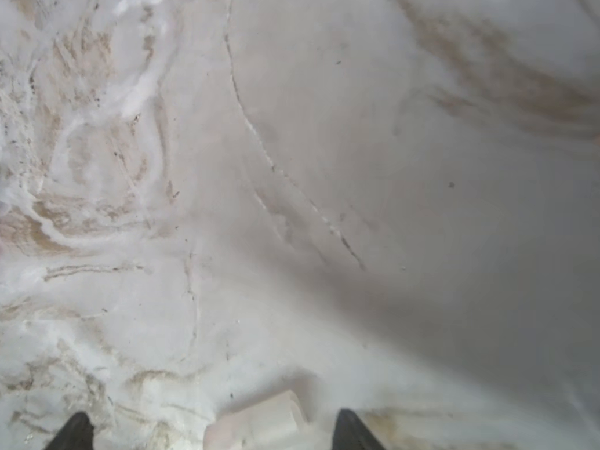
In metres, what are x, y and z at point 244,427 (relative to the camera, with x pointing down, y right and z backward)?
(0.069, -0.021, -0.145)

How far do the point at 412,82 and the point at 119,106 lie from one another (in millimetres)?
118

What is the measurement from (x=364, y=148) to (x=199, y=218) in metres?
0.067

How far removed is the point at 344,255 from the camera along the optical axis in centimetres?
14.5

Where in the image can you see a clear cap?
(257, 430)

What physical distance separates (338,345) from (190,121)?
3.89 inches

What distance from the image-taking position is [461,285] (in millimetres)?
140

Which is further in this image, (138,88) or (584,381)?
(138,88)

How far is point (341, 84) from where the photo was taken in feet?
0.482

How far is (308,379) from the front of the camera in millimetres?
146

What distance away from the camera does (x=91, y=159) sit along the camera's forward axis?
0.532 feet

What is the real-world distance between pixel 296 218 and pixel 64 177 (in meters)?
0.111

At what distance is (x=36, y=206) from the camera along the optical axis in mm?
166

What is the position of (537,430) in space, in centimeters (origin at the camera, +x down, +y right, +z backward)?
(5.7, 6.7, -13.7)

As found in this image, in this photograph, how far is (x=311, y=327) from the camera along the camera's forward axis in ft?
0.481

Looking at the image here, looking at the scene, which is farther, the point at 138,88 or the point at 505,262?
the point at 138,88

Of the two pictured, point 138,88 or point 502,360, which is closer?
point 502,360

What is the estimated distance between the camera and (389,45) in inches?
5.70
